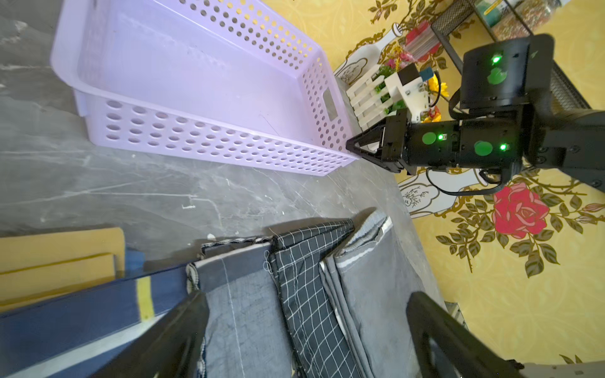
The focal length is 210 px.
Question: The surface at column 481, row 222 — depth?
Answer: Somewhere near 59.1 cm.

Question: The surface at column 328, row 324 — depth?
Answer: Somewhere near 28.0 cm.

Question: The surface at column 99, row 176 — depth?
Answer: Somewhere near 18.7 cm.

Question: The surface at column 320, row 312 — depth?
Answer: Somewhere near 27.6 cm.

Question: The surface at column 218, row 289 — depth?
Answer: Somewhere near 19.7 cm.

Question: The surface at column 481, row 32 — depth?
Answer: Somewhere near 60.3 cm.

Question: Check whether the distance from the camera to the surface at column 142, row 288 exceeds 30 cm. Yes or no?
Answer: No.

